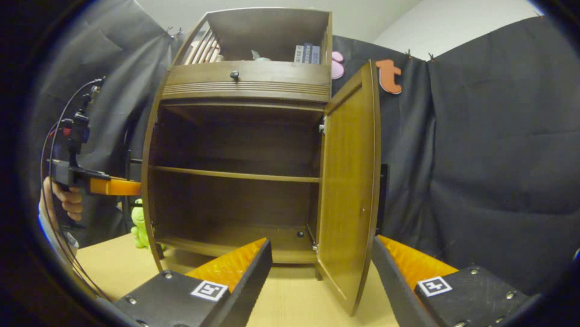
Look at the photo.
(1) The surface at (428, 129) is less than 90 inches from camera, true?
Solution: Yes.
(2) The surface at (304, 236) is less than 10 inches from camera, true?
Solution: No.
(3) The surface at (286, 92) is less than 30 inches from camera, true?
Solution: Yes.
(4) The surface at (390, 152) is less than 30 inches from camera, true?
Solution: No.
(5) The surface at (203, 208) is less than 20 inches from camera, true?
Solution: No.
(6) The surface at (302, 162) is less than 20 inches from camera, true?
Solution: No.
